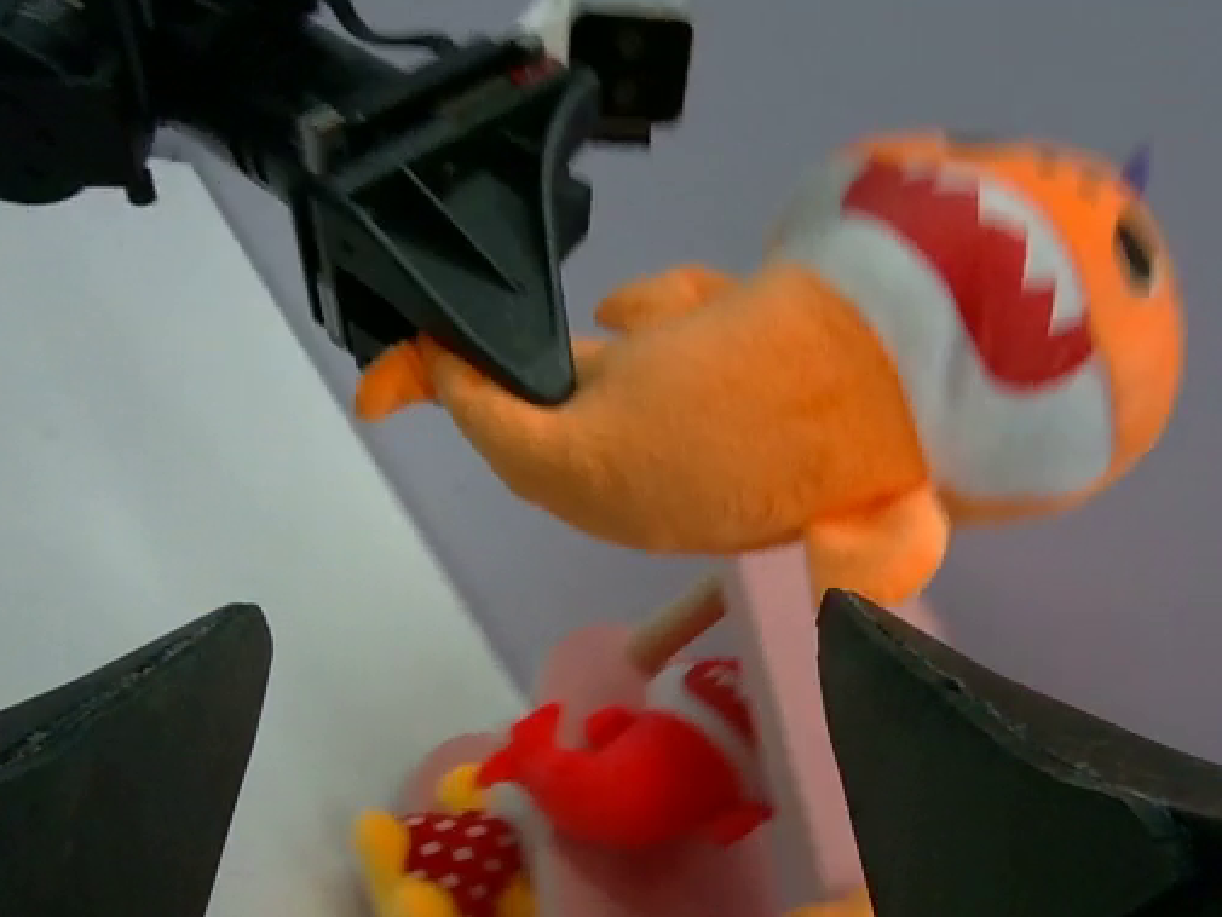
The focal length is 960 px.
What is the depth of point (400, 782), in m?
0.696
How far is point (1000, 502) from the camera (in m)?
0.238
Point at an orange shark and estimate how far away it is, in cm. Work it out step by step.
Location: (947, 347)
Opposite edges: (555, 515), (1162, 247)
Size in the image = sqrt((1162 - 555)^2 + (515 - 247)^2) = 664 px
Real size: about 16.1 cm
Depth = focal length * real size / size in the image = 960 * 16.1 / 664 = 23.3 cm
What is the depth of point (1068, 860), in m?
0.074
